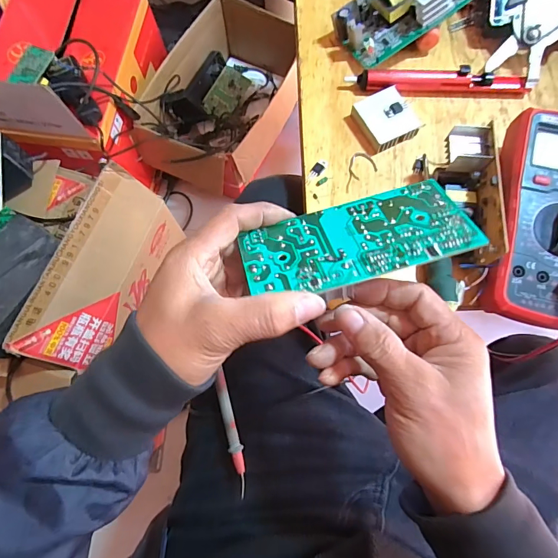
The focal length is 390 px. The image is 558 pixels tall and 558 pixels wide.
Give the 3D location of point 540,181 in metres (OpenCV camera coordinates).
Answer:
(0.215, -0.080, 0.325)

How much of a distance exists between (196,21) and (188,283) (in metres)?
0.888

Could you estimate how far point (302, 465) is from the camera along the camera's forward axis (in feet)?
1.282

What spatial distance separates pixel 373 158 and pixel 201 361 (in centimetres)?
27.3

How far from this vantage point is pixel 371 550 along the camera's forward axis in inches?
12.84

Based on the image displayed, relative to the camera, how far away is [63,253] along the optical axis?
0.567 meters

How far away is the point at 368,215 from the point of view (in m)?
0.272

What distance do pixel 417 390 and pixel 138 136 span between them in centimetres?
81.3

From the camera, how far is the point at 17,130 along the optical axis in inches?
27.99

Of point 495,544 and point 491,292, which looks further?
point 491,292

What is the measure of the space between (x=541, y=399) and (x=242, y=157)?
672mm

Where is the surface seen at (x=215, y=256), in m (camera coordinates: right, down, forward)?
(-0.042, -0.015, 0.262)

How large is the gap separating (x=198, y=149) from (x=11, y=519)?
718mm

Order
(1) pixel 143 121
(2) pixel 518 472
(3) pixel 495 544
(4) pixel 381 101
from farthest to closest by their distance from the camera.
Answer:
(1) pixel 143 121 → (2) pixel 518 472 → (4) pixel 381 101 → (3) pixel 495 544

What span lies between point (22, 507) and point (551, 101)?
0.550m

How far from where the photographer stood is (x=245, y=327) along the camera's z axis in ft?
0.716

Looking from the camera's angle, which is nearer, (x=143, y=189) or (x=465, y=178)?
(x=465, y=178)

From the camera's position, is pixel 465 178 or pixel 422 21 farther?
pixel 422 21

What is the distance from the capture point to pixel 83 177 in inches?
27.22

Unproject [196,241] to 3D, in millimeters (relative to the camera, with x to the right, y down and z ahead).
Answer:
(-53, -24, 252)

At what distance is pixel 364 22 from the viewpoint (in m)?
0.419

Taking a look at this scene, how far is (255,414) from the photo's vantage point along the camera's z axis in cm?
38.4

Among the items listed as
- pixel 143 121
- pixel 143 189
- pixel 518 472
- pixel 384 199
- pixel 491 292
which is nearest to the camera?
pixel 384 199
